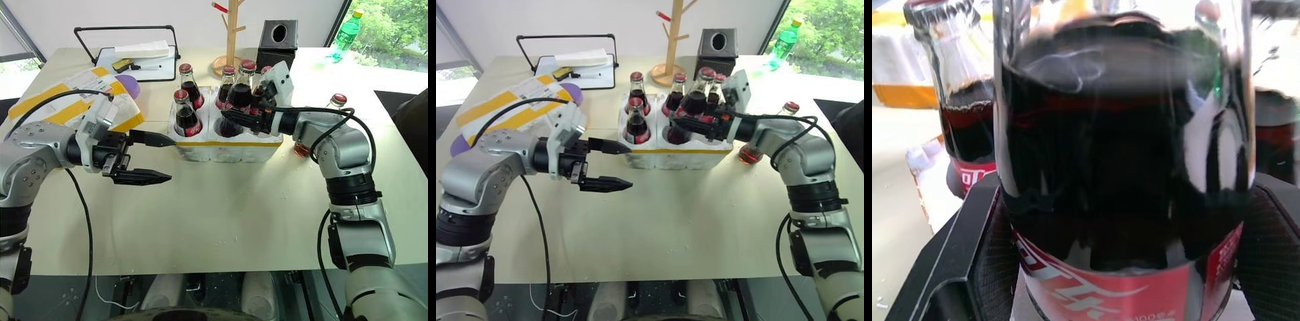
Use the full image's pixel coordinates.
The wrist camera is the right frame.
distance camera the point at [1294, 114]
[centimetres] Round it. approx. 11 cm
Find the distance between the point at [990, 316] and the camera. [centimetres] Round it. approx. 6 cm
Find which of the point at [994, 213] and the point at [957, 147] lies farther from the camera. the point at [957, 147]
